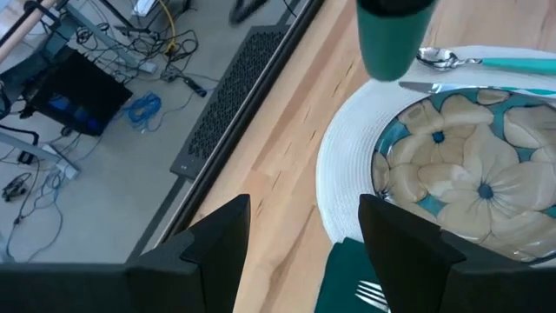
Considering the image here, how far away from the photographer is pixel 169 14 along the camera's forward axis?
8.245 feet

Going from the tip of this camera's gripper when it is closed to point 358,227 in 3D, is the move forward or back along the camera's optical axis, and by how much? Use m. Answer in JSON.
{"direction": "forward", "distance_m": 0.247}

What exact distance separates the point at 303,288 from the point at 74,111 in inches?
92.16

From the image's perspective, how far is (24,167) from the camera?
248.2cm

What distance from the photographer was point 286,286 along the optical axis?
36.3 centimetres

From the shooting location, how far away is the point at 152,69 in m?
2.305

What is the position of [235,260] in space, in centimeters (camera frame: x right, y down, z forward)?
(-1.4, 3.1, 8.6)

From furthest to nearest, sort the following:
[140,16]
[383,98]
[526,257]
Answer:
[140,16] > [383,98] > [526,257]

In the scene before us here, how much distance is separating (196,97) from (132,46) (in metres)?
1.087

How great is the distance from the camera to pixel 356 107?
437 millimetres

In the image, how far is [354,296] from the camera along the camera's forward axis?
317 millimetres

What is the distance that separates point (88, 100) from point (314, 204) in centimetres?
230.9

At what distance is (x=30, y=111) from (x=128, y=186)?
0.948 metres

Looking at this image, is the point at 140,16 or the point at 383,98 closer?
the point at 383,98

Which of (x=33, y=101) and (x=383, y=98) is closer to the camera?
(x=383, y=98)

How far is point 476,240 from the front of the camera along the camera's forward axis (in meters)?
0.291

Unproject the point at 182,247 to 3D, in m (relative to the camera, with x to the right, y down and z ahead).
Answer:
(-0.023, 0.020, 0.064)

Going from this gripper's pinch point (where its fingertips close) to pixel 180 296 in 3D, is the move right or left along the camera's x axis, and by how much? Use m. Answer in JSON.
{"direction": "left", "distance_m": 0.028}

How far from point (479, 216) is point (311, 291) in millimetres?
209

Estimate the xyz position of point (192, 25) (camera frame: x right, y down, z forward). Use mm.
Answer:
(-758, -1152, 2416)

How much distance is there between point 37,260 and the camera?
186.0 cm

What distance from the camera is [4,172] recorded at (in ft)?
8.456

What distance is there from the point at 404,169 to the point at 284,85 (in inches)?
10.62

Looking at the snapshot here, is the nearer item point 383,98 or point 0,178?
point 383,98

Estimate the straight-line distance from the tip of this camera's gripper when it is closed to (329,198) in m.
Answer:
0.288

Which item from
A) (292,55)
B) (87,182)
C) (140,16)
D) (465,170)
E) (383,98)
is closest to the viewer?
(465,170)

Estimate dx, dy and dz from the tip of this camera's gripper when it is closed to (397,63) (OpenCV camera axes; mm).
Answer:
(114, -121, 188)
